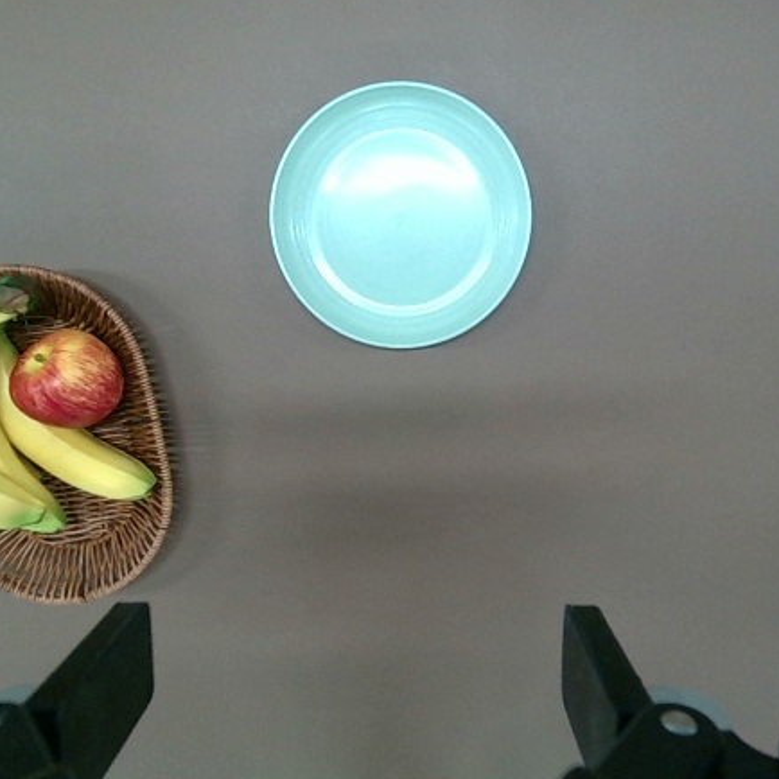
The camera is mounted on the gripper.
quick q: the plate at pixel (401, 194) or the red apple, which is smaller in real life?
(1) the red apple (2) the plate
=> 1
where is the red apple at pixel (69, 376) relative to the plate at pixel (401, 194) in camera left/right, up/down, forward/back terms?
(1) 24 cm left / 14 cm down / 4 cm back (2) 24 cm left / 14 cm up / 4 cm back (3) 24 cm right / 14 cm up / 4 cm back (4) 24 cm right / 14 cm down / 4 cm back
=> 1
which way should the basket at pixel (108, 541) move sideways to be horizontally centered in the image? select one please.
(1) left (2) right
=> 2
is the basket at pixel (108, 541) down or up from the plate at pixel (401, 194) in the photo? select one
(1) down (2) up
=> 1
